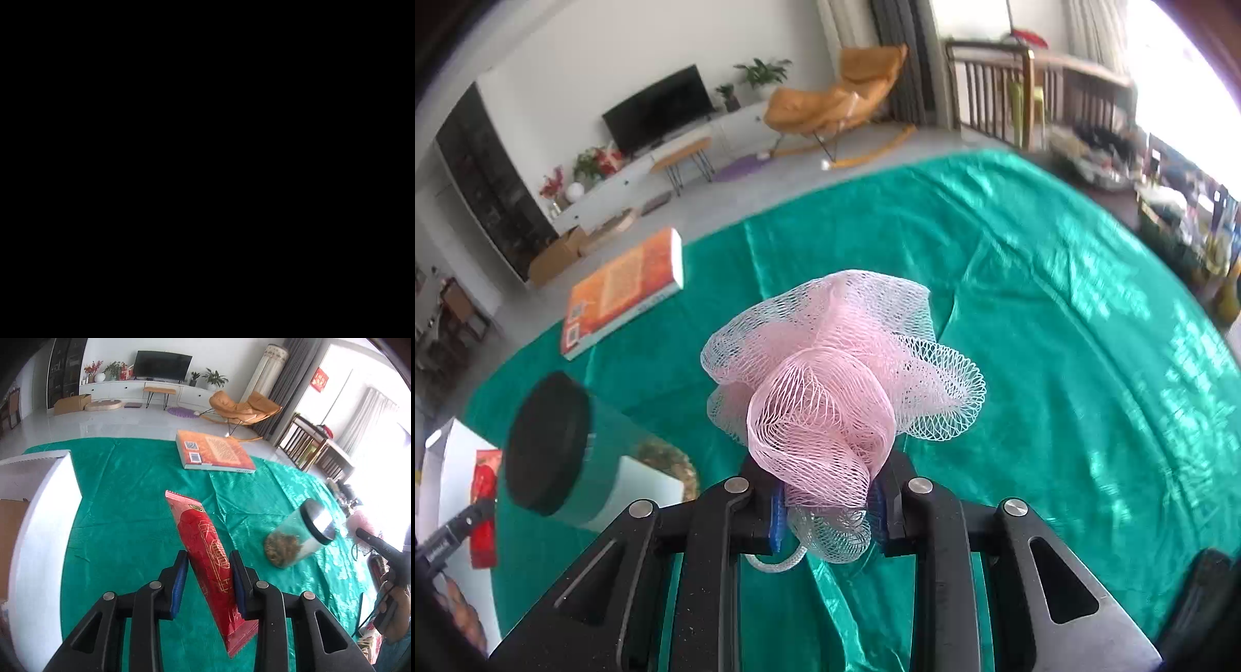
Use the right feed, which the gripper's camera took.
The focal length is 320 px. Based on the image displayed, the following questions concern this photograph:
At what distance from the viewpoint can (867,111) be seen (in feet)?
4.593

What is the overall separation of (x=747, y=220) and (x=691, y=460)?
12.68 inches

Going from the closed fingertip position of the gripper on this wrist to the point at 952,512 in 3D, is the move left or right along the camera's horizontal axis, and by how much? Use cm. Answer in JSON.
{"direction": "right", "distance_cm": 2.9}

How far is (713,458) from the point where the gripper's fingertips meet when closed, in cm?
12.7

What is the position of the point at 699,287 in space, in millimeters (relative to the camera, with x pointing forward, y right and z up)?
(343, -143, 65)

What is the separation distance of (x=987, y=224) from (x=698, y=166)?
2459mm

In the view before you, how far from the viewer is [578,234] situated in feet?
6.634

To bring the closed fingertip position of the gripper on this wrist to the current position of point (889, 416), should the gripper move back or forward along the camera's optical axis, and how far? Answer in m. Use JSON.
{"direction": "back", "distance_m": 0.037}

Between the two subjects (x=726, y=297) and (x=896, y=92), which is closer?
(x=726, y=297)

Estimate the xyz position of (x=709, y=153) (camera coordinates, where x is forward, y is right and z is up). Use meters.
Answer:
(2.067, -0.901, 1.489)

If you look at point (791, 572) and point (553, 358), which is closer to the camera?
point (791, 572)

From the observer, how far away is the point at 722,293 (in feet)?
1.063

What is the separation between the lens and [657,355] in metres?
0.292

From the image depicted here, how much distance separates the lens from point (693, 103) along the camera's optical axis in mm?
1824

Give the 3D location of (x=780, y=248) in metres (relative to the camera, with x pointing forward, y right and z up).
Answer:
(0.345, -0.048, 0.105)

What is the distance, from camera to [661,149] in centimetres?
190.4

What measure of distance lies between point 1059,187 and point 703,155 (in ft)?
8.035

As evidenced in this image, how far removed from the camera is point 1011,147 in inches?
54.05

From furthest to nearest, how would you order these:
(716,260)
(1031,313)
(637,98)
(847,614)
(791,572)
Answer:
(637,98), (716,260), (1031,313), (791,572), (847,614)

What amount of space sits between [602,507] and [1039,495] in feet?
0.819

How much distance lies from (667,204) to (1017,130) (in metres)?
2.406

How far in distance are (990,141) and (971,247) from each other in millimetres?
1920

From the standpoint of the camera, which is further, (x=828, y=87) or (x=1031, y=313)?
(x=828, y=87)

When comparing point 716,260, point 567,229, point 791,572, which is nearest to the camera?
point 791,572

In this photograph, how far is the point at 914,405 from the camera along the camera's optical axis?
0.365ft

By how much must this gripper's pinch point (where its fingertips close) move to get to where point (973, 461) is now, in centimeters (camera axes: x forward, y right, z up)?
(4.3, 9.1, -3.7)

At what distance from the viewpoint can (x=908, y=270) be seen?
28.2cm
